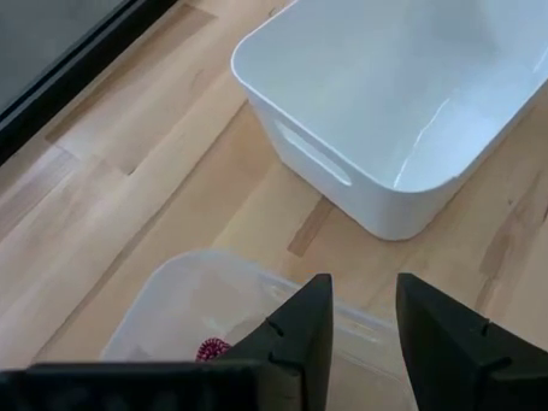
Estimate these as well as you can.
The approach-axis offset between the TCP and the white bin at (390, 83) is 22.3cm.
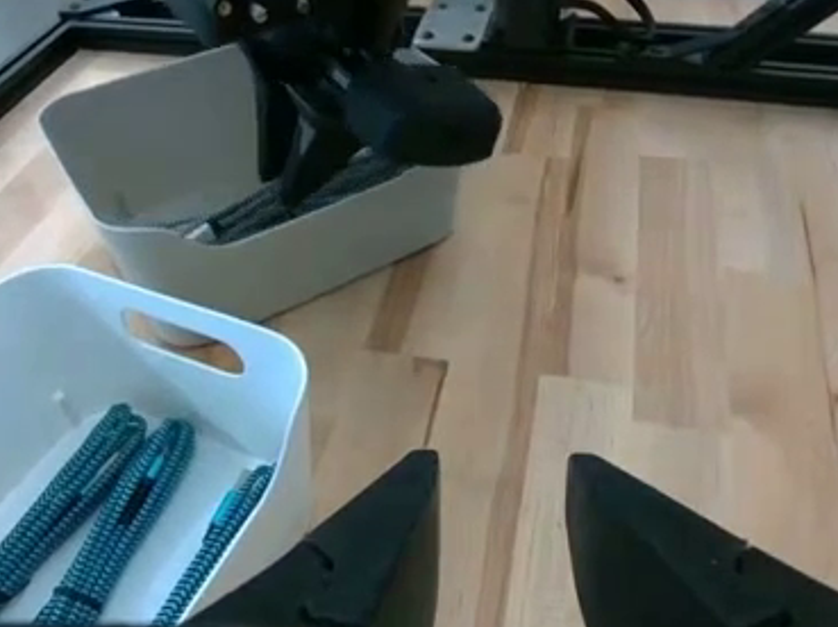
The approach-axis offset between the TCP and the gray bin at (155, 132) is 34.4cm.
